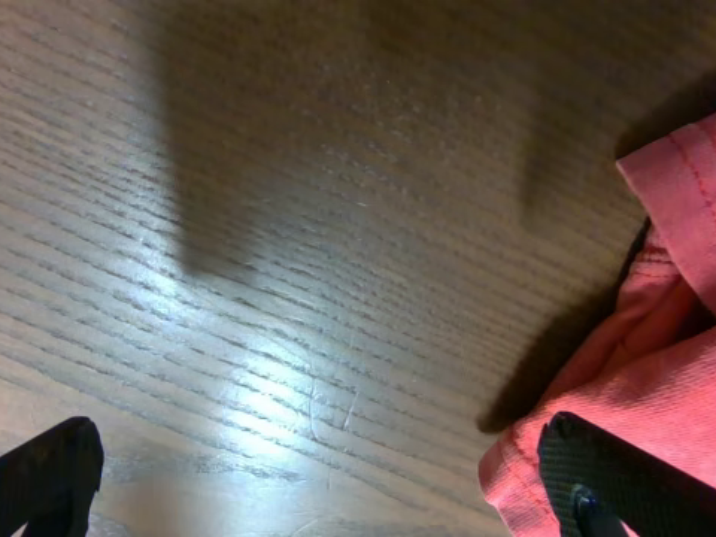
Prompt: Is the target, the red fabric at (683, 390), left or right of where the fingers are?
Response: Aligning the TCP with the red fabric at (683, 390) requires a shift to the right.

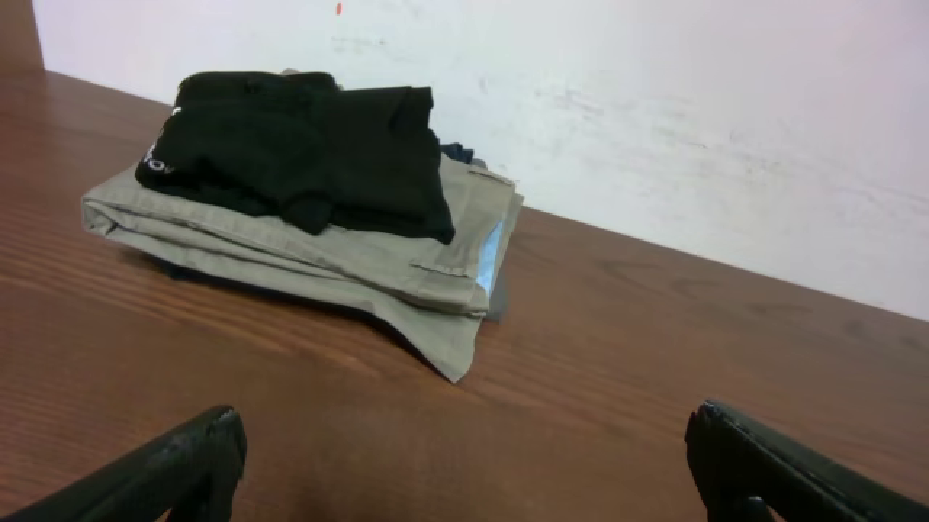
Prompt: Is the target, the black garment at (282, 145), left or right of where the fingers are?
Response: Aligning the TCP with the black garment at (282, 145) requires a shift to the left.

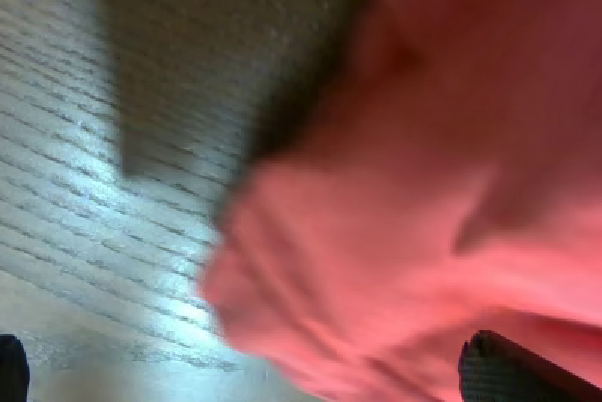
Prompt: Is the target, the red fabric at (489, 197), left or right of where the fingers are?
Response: Aligning the TCP with the red fabric at (489, 197) requires a shift to the right.

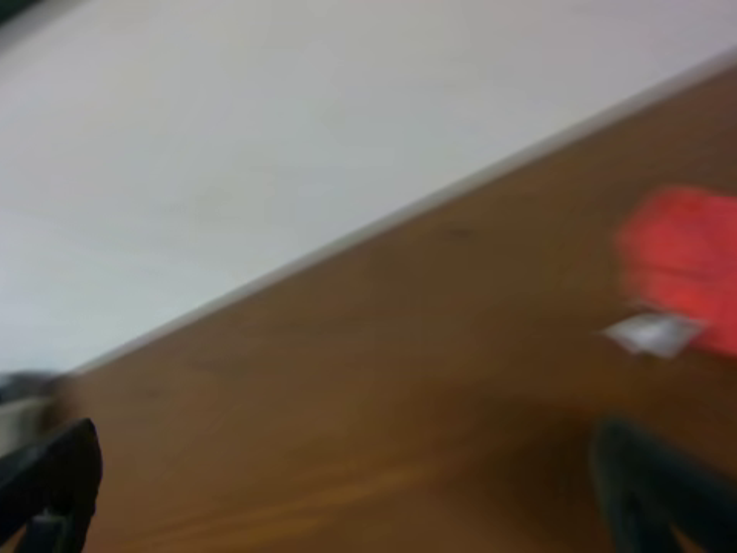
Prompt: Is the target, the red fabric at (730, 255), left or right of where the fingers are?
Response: Aligning the TCP with the red fabric at (730, 255) requires a shift to the right.

